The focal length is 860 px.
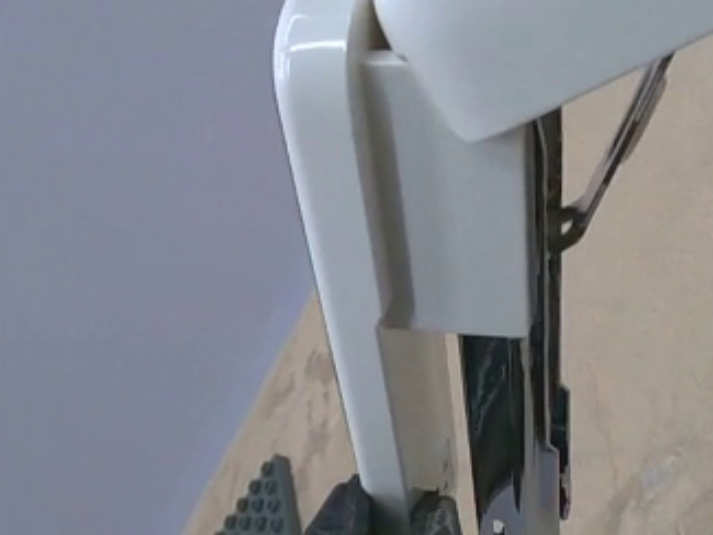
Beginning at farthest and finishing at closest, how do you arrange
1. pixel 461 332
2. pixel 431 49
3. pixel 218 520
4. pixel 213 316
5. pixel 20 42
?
pixel 213 316
pixel 218 520
pixel 20 42
pixel 461 332
pixel 431 49

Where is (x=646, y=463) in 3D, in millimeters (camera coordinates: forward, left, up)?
(280, -99, -67)

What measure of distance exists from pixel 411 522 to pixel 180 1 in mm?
492

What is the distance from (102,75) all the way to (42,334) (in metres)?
0.176

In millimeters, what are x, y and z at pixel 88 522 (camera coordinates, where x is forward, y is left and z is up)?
(649, 202, -194)

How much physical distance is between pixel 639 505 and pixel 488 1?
22.8 cm

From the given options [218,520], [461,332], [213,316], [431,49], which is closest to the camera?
[431,49]

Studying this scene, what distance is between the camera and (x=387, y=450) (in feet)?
0.404

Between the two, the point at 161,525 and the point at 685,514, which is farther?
the point at 161,525

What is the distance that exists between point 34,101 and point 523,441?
19.54 inches

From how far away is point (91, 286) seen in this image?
598 millimetres

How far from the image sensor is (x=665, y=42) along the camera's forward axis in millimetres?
85

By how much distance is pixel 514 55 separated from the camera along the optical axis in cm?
9.1

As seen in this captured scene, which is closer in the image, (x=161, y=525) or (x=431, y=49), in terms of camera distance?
(x=431, y=49)

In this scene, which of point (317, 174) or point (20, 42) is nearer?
point (317, 174)

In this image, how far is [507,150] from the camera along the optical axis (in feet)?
0.322

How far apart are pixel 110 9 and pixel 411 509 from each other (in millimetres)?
490

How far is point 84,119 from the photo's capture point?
1.861 feet

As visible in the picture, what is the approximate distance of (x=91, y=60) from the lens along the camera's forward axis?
55.9 cm

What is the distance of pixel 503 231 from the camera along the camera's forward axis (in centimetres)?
10.4

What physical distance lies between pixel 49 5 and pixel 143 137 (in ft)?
0.296

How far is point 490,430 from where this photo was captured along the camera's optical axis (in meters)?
0.130

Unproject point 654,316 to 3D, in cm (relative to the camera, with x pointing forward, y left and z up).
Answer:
(30.7, -11.0, -1.8)
